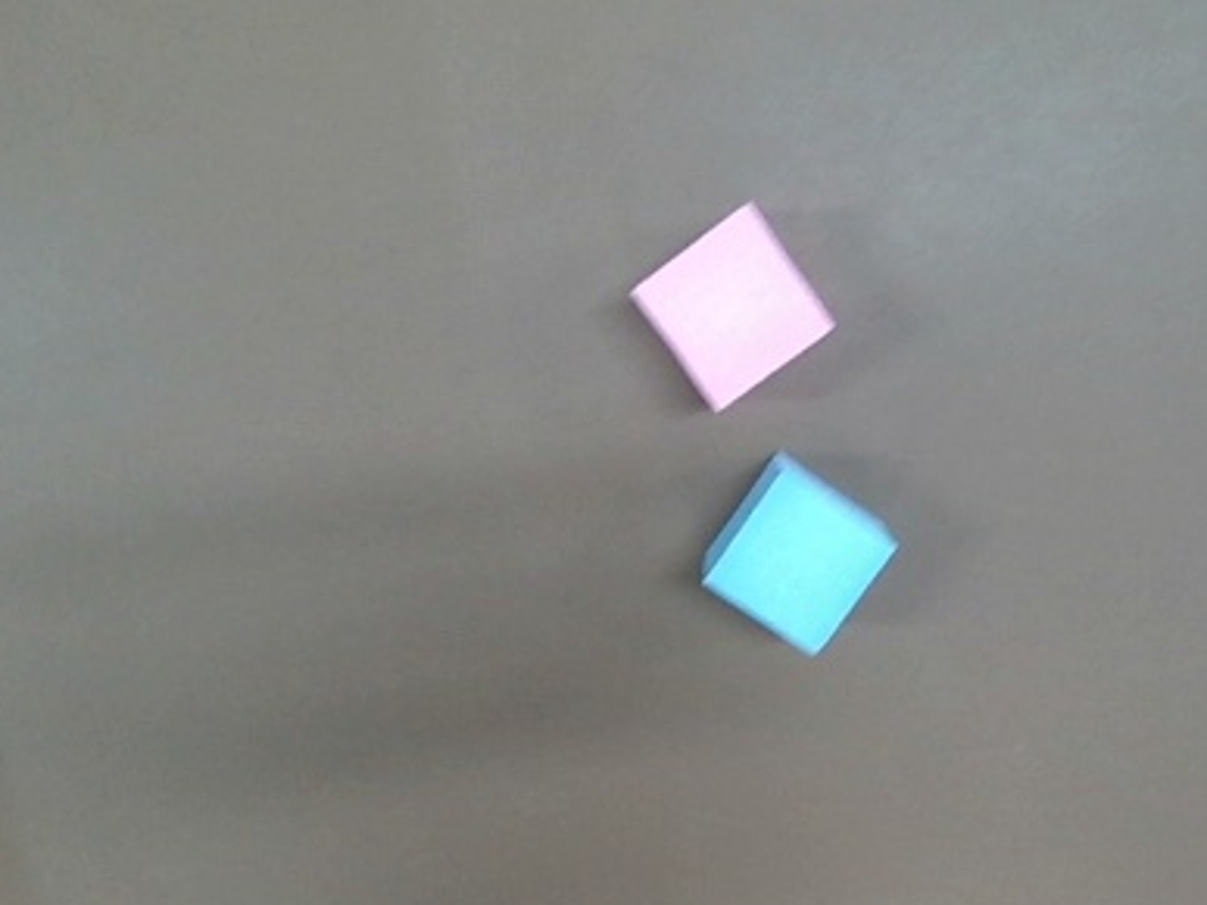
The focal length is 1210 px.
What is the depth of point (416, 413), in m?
0.56
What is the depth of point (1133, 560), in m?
0.58
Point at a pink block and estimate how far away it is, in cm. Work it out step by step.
Location: (728, 301)
Opposite edges: (691, 247), (778, 369)
Size in pixels = sqrt((778 - 691)**2 + (369 - 247)**2) = 150 px
Actual size ~ 6.1 cm
Distance = focal length * actual size / size in pixels = 1210 * 6.1 / 150 = 49.2 cm
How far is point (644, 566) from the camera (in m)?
0.58
